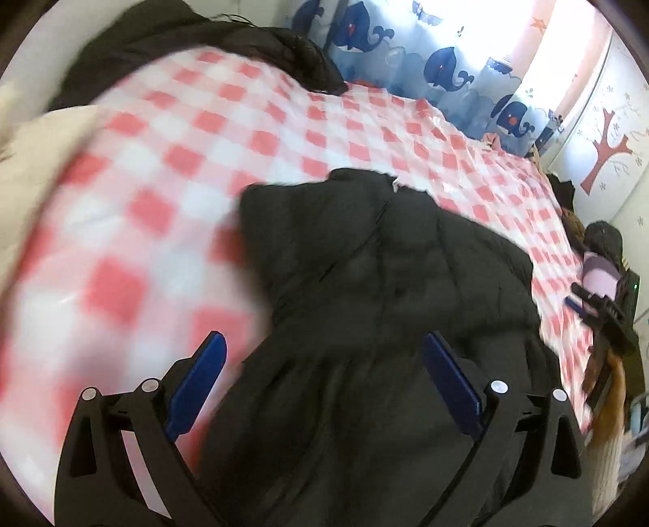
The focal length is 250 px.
Work out how much farther the spot at pixel (x=117, y=355) lies from the camera than the spot at pixel (x=196, y=371) does.
Answer: About 5.2 cm
How much further from the camera does the spot at pixel (x=452, y=246) appear to be than the spot at pixel (x=215, y=216)?
Answer: About 4.5 cm
Which is farther from the spot the photo was taken from, the spot at pixel (x=230, y=127) or the spot at pixel (x=110, y=277)?
Answer: The spot at pixel (x=230, y=127)
How long would a straight line from the spot at pixel (x=353, y=129) to the spot at pixel (x=117, y=355) be?
Answer: About 63.5 cm
what depth is the spot at pixel (x=353, y=129) at
Answer: About 56.0 cm
How far do you reckon the spot at pixel (x=452, y=246) is from the spot at pixel (x=230, y=127)?
Answer: About 40.1 cm
How far is it from the spot at pixel (x=110, y=277) over to the spot at pixel (x=196, y=371)?
Answer: About 14.9 cm
